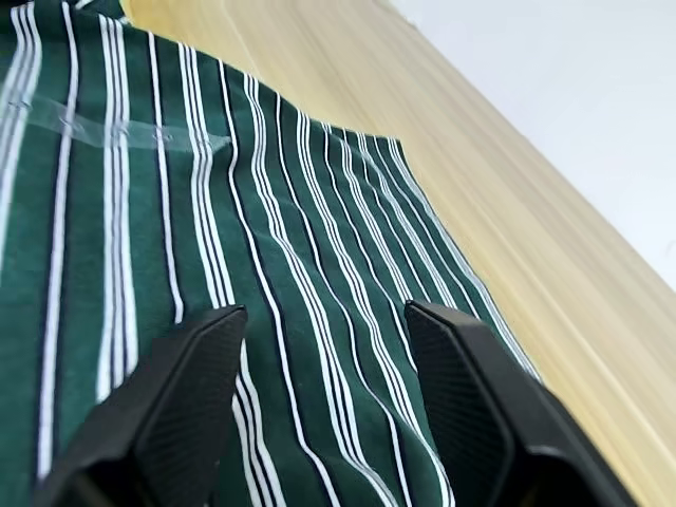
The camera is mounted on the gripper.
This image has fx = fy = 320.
I want to know how far the spot at 50,413 is from the camera. 8.6 cm
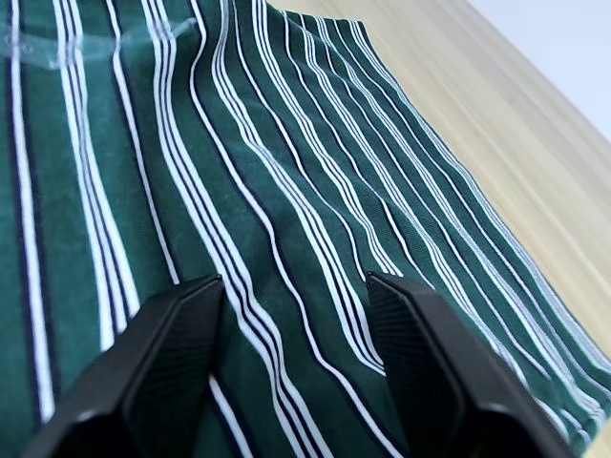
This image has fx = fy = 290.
I want to know how far the spot at 230,278 is from the camera. 9.9 cm
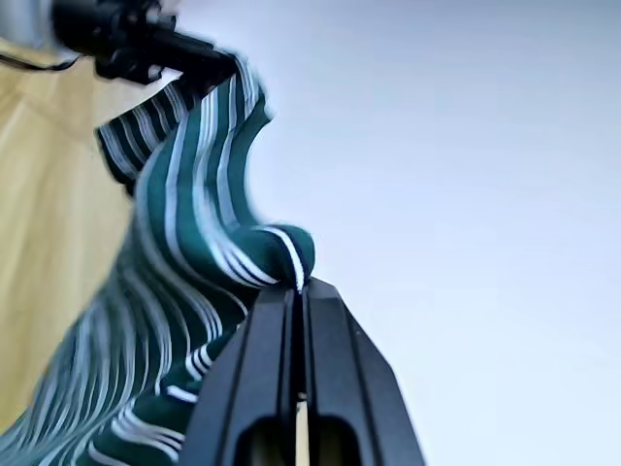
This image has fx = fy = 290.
I want to know how far the spot at 98,395 is from the camera. 17.0 cm
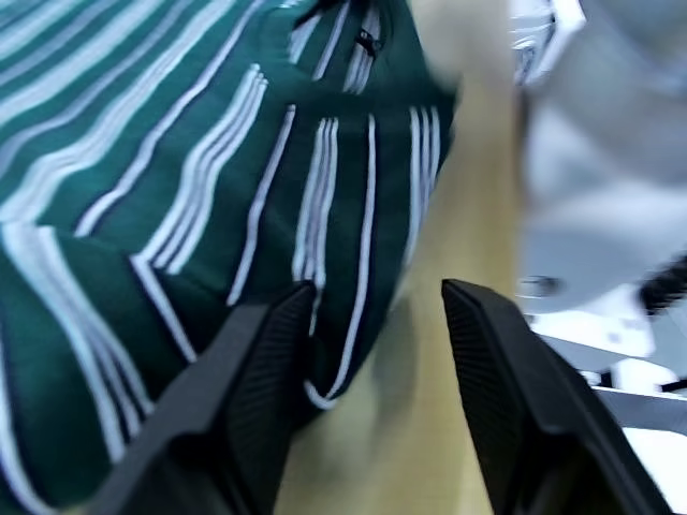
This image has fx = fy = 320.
I want to know how far the spot at 40,118 is from the camera. 12.5 cm
